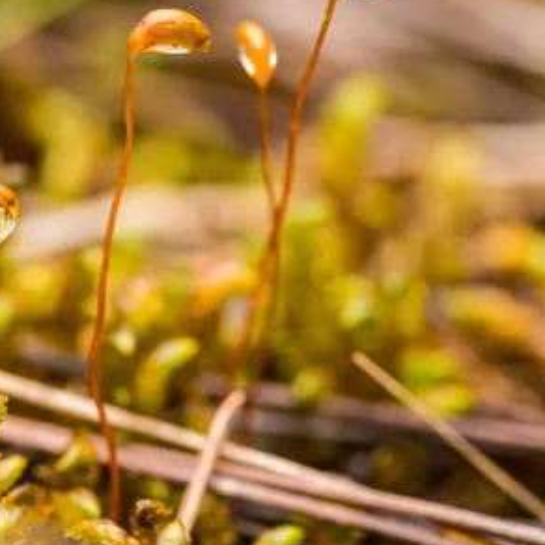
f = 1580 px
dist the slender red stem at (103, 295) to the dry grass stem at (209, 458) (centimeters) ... 0.8
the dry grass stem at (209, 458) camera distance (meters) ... 0.046
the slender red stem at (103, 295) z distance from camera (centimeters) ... 4.2
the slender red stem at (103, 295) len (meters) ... 0.012
